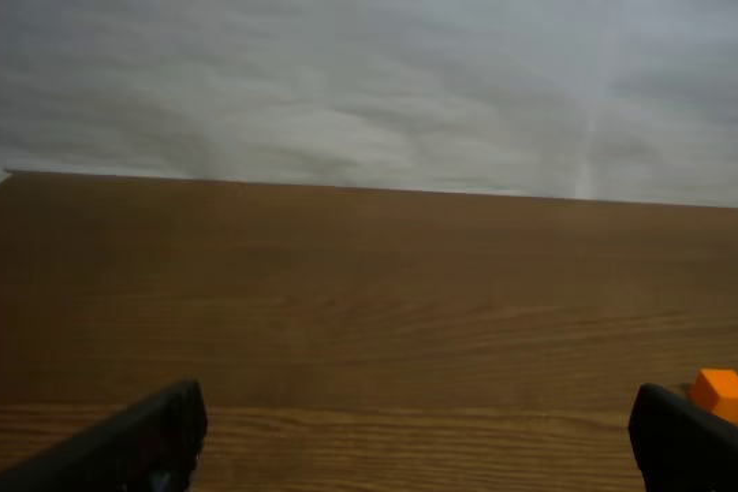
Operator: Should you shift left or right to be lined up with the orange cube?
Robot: right
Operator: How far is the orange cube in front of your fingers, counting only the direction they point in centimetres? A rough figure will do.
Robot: 17cm
